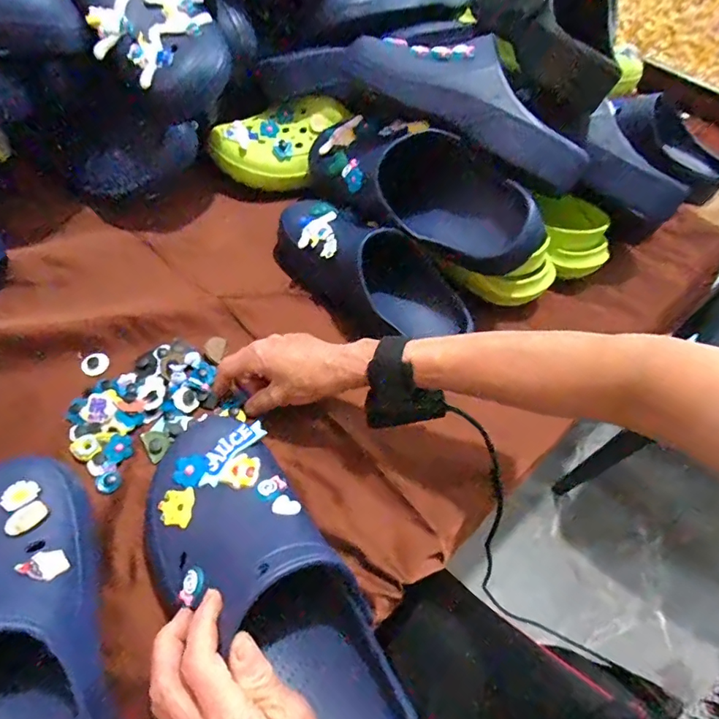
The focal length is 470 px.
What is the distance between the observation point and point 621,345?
30.3 centimetres

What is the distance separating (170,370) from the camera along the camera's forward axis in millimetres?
465

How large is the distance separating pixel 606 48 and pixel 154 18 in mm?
468

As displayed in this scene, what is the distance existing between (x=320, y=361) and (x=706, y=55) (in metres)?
0.889

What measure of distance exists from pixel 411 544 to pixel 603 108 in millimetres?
494

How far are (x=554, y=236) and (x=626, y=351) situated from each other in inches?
11.20

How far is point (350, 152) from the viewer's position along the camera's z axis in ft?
1.786

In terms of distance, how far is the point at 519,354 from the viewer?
1.082 feet

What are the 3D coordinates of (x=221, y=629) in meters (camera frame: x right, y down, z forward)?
(-0.081, 0.160, 0.280)

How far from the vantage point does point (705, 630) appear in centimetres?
93.3

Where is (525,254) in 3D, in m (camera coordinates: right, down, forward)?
(0.174, -0.110, 0.498)

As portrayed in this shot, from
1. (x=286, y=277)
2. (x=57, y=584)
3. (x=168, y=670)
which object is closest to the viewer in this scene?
(x=168, y=670)

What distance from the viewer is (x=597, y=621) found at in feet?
3.067

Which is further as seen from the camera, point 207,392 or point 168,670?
point 207,392

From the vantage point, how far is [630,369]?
294 mm

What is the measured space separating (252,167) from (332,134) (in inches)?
4.34

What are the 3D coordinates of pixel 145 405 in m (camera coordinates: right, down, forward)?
(-0.200, 0.043, 0.442)

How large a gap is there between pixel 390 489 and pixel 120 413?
0.255 meters

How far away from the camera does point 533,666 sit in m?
0.486

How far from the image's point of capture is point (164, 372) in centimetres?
46.7

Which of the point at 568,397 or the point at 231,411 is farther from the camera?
the point at 231,411

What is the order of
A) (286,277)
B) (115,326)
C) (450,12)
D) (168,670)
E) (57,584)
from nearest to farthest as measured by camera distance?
(168,670), (57,584), (115,326), (286,277), (450,12)

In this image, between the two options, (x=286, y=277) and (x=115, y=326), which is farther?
(x=286, y=277)
